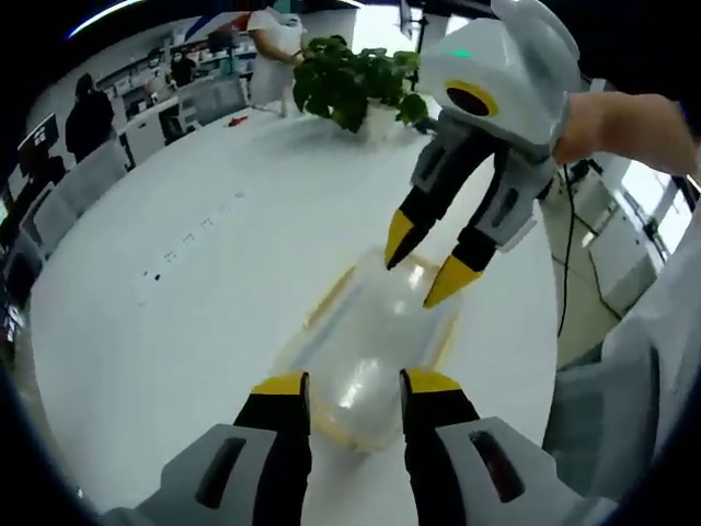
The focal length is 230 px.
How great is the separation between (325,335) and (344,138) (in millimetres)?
528

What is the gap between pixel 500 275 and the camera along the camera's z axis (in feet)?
1.06

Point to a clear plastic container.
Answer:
[367,334]

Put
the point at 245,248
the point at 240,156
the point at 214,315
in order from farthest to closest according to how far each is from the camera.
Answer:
the point at 240,156 > the point at 245,248 > the point at 214,315

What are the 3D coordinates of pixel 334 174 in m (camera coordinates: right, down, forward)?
(-0.043, -0.178, 0.440)

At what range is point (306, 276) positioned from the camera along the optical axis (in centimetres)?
28.7

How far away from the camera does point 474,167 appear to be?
0.14 meters

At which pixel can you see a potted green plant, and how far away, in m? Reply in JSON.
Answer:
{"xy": [356, 82], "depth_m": 0.390}

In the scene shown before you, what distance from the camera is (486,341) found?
25.2cm

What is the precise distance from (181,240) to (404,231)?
348 millimetres

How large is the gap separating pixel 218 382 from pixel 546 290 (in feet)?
1.66

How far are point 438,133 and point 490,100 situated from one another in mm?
74

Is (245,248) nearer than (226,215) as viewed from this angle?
Yes

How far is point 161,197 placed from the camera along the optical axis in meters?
0.37

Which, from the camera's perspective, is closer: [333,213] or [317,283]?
[317,283]

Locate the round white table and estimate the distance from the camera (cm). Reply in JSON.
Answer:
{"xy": [186, 285], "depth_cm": 25.5}

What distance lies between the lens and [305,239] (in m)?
0.33

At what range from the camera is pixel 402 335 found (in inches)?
9.90

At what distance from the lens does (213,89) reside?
1411mm

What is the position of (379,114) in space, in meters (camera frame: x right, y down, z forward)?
(0.055, -0.353, 0.468)
